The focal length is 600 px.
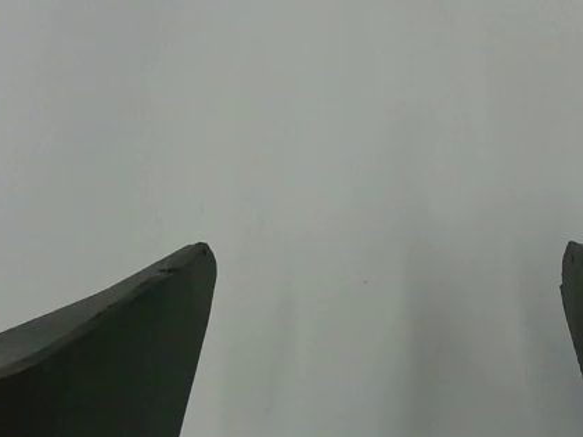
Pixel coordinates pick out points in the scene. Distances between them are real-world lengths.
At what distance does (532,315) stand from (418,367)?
1.89 inches

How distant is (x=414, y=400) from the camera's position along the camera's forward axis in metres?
0.222

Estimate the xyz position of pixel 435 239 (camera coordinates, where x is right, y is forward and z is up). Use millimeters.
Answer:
(61, 248, -9)

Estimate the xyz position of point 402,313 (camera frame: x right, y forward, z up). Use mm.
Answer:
(45, 239, -38)

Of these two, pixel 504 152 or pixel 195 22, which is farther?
pixel 195 22

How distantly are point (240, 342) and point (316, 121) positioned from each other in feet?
0.371

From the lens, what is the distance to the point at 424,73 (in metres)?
0.291

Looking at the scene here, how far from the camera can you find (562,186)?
23.9cm

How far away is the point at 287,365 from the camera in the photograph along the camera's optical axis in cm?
24.6

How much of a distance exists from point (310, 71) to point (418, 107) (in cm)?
6.5

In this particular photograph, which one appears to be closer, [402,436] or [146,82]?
[402,436]

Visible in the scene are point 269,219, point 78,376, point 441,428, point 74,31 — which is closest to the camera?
point 78,376

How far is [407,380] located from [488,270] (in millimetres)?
54

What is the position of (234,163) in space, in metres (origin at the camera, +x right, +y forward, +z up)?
(-0.027, 0.303, 0.027)

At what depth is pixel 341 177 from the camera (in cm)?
27.8

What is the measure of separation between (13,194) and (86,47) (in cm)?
10.2

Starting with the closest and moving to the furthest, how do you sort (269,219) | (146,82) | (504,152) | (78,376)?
(78,376) → (504,152) → (269,219) → (146,82)

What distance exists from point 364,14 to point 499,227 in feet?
0.489

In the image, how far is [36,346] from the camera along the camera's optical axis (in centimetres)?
9.2

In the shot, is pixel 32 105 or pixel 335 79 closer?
pixel 335 79

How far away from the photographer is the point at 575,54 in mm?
266

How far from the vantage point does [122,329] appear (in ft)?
0.349

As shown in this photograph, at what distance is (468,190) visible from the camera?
0.253 meters
